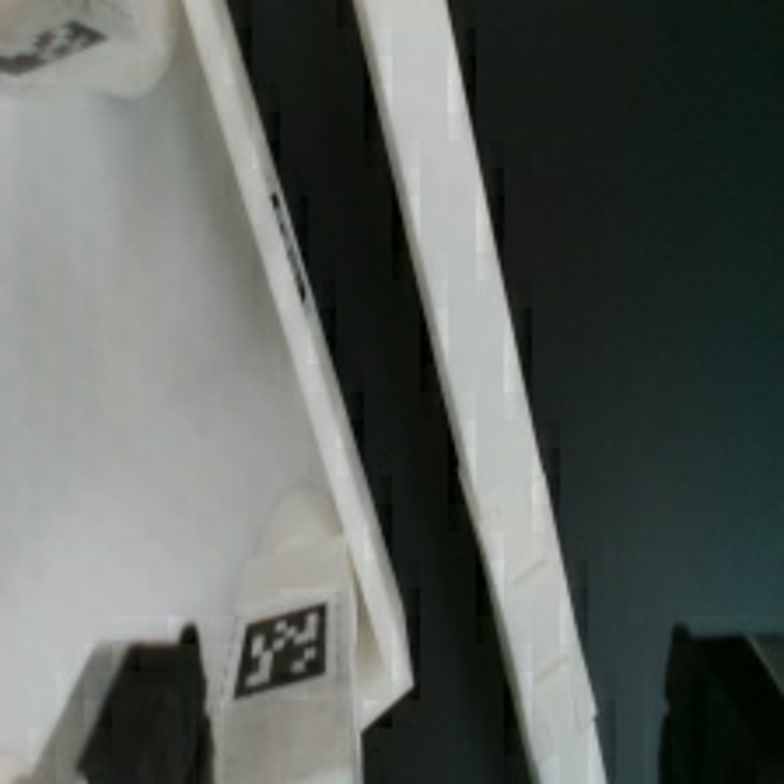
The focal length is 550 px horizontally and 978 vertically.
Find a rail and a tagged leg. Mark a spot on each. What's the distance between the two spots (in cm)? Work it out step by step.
Rail: pixel (491, 421), depth ≈ 16.4 cm
Tagged leg: pixel (299, 631), depth ≈ 13.5 cm
Difference in the image plane ≈ 5.9 cm
Depth difference = 16.4 - 13.5 = 2.9 cm
Straight-line distance = √(difference in the image plane² + depth difference²) = √(5.9² + 2.9²) = 6.6 cm
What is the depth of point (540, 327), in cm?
19.1
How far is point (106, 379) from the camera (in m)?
0.176
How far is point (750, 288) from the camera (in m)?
0.198
